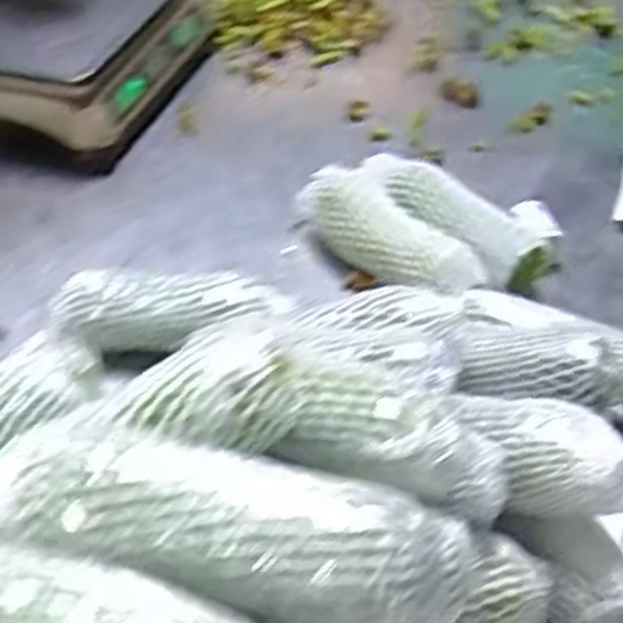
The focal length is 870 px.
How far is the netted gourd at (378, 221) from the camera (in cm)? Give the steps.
Edge pixels: (311, 175), (468, 288)
Physical size ≈ 19.6 cm
Size in pixels = √((468 - 311)² + (288 - 175)²) = 193 px
Depth = focal length · physical size / size in pixels = 870 · 19.6 / 193 = 88.4 cm
